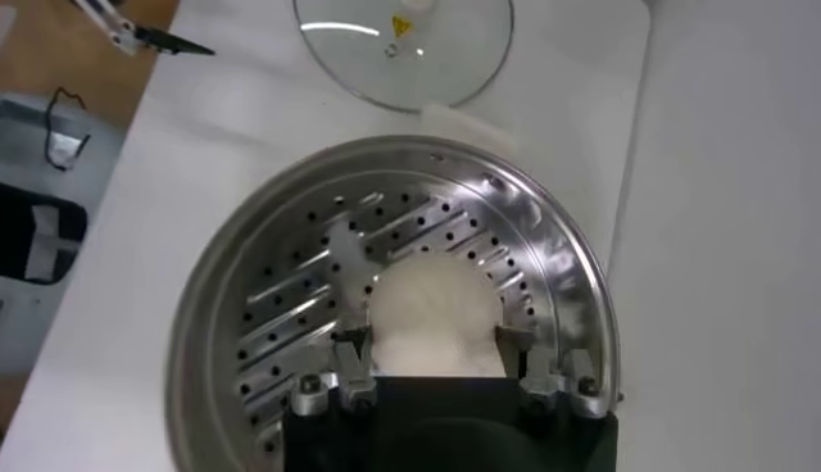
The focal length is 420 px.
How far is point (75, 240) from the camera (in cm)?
84.6
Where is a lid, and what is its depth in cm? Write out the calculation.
Location: (414, 53)
Endpoints: (314, 55), (506, 55)
Apparent size = 506 - 314 = 192 px
Physical size ≈ 25.1 cm
Distance from the camera = focal length × physical size / apparent size = 420 × 25.1 / 192 = 54.9 cm
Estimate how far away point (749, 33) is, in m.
0.478
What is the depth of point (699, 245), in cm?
44.7
